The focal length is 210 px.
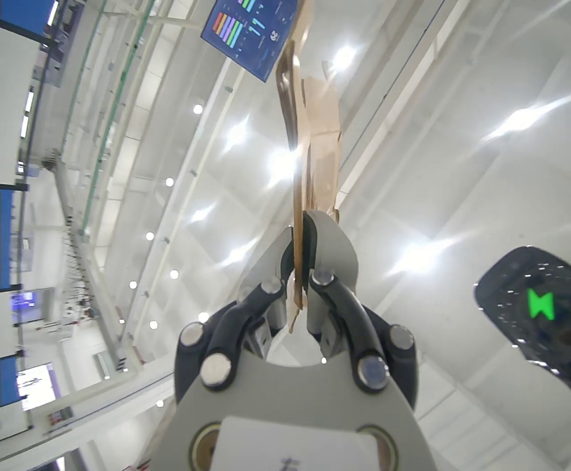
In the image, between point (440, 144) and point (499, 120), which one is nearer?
point (499, 120)

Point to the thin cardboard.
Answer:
(320,152)

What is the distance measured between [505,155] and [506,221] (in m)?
0.954

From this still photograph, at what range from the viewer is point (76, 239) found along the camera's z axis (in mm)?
4939

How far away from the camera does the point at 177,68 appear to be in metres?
4.317

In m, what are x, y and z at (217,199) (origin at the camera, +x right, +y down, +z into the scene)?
(-1.741, -0.628, 5.061)

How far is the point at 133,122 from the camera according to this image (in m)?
4.760

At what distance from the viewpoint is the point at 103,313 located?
494.9 cm

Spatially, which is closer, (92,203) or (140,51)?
(140,51)

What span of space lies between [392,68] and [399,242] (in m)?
3.322

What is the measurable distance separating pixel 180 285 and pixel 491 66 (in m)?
7.575

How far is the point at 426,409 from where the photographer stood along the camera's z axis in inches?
153.81

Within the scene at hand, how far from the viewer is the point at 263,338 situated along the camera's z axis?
0.083 meters

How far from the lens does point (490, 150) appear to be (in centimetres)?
316.8

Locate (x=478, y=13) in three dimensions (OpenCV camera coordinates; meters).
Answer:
(2.926, -3.374, 3.071)

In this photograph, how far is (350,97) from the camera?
437.4 centimetres

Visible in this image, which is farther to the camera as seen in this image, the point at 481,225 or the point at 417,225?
the point at 417,225

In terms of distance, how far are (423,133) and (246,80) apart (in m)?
3.603
